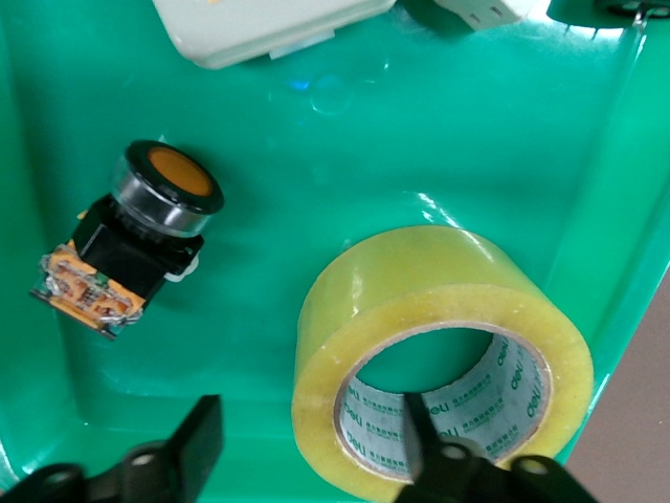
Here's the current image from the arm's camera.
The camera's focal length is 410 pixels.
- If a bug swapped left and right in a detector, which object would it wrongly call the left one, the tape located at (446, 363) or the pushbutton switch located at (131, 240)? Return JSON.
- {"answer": "the tape"}
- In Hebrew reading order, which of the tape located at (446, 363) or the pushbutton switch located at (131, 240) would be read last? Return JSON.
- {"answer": "the pushbutton switch"}
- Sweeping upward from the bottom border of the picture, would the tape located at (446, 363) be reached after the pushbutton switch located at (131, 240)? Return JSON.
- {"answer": "no"}
